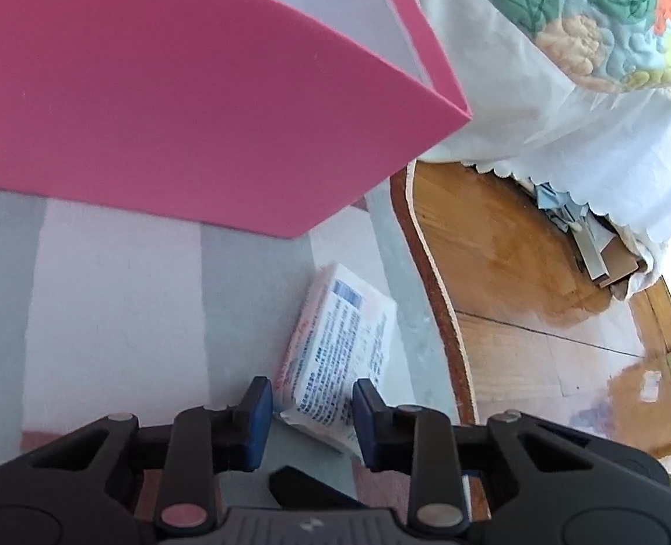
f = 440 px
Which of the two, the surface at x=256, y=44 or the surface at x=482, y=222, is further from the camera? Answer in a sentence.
Depth comparison of the surface at x=256, y=44 and the surface at x=482, y=222: the farther is the surface at x=482, y=222.
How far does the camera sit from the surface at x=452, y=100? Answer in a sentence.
From where the picture was taken, the surface at x=452, y=100 is about 154 millimetres away.
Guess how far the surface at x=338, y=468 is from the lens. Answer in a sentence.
The surface at x=338, y=468 lies at roughly 171 millimetres from the camera.
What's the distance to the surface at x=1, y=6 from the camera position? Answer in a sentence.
The range from the camera to the surface at x=1, y=6 is 64 millimetres.
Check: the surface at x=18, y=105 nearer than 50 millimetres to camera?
No.
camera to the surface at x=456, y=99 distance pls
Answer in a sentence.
The surface at x=456, y=99 appears at a camera distance of 153 millimetres.
